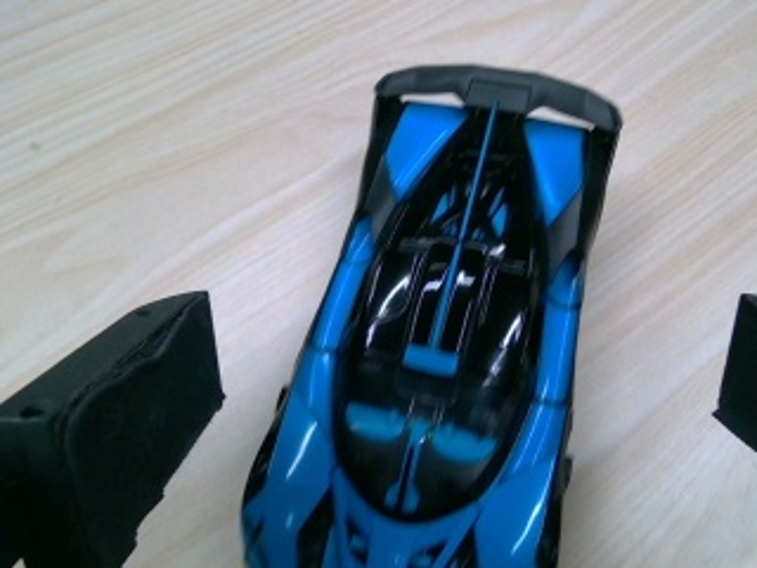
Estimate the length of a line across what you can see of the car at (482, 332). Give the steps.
True span ≈ 6.0 cm
Edge pixels: (321, 309), (574, 346)
Apparent span = √((574 - 321)² + (346 - 309)²) = 256 px
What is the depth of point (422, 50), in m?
0.20
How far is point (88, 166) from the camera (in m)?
0.18
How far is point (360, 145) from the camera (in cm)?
18.0
